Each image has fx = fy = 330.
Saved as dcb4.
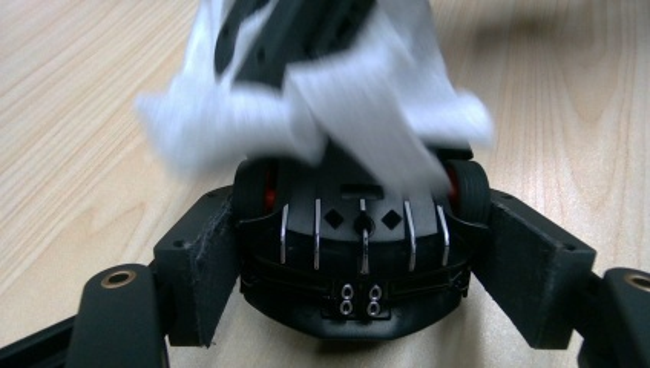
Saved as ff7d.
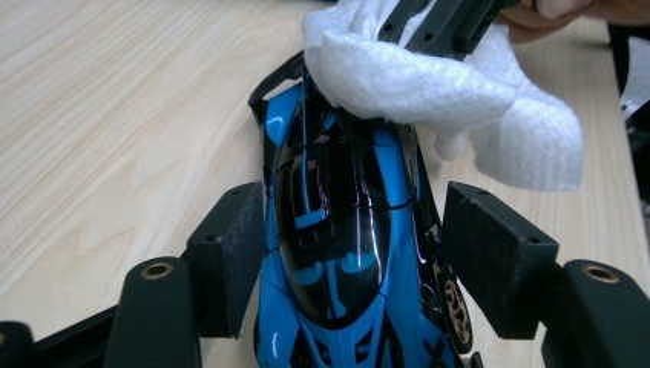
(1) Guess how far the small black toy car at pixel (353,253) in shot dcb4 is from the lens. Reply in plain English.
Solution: The small black toy car at pixel (353,253) in shot dcb4 has a depth from the camera of 74 mm.
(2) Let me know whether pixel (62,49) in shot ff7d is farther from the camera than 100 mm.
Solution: Yes
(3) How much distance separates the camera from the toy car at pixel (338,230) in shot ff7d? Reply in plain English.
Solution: The camera is separated from the toy car at pixel (338,230) in shot ff7d by 92 mm.
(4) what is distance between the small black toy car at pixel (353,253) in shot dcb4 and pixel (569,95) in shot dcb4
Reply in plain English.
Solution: The segment joining the small black toy car at pixel (353,253) in shot dcb4 and pixel (569,95) in shot dcb4 has a length of 140 mm.
